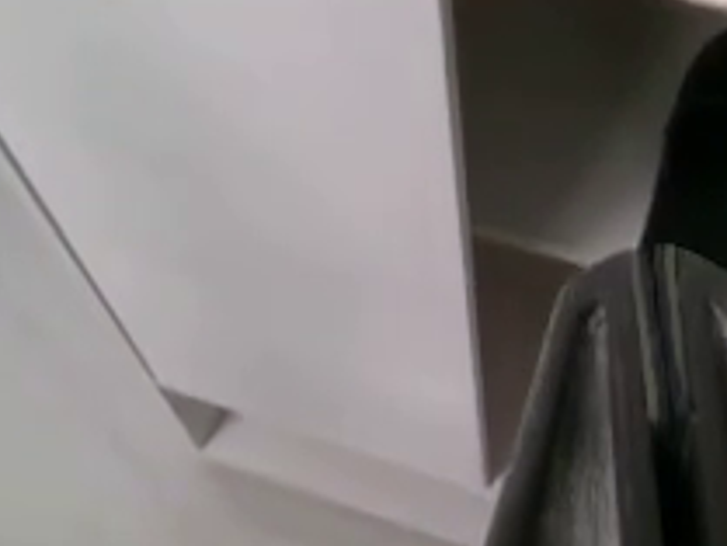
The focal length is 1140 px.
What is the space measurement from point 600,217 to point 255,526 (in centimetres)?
46.6

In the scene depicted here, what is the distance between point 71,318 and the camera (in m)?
1.097

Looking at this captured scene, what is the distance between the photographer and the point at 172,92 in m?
0.531

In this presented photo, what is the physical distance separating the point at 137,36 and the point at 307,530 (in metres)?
0.568

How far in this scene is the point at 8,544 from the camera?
3.352 ft

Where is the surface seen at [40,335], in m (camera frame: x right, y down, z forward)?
(-0.284, 0.058, 1.099)

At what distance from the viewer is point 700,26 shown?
2.354 ft

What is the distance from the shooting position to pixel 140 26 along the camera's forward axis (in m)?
0.496

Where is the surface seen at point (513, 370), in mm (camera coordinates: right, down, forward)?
(113, 72, 842)

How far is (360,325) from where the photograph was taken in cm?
66.2

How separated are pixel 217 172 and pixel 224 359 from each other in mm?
245

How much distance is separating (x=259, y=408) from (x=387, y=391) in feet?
0.501

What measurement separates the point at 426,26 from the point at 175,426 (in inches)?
26.69

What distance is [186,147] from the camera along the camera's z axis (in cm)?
56.7

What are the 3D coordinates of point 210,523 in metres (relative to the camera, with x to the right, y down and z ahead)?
(-0.125, 0.213, 0.992)

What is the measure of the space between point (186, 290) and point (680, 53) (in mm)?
340

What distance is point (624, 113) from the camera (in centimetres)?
69.8

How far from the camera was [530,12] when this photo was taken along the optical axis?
29.35 inches
